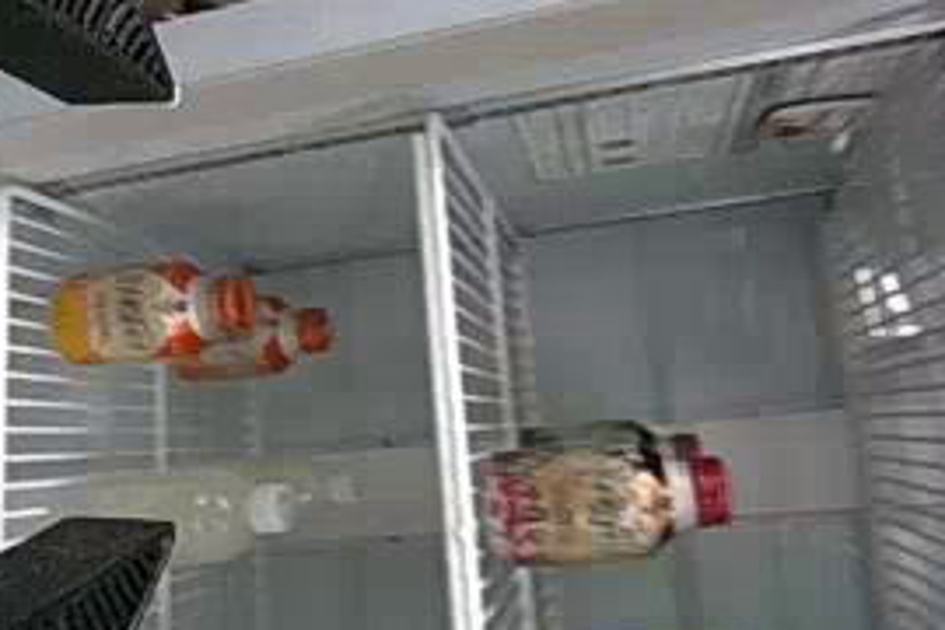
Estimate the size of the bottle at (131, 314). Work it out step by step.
Physical size: about 13.0 cm
Edges: (53, 324), (254, 299)
Size in pixels = sqrt((254 - 53)^2 + (324 - 299)^2) = 203 px
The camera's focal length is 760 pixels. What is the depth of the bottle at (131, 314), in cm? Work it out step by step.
Depth = focal length * physical size / size in pixels = 760 * 13.0 / 203 = 48.7 cm
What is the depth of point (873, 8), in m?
0.373
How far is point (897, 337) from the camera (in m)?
0.537
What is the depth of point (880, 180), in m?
0.536
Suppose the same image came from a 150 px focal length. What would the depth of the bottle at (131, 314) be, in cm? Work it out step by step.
Depth = focal length * physical size / size in pixels = 150 * 13.0 / 203 = 9.6 cm
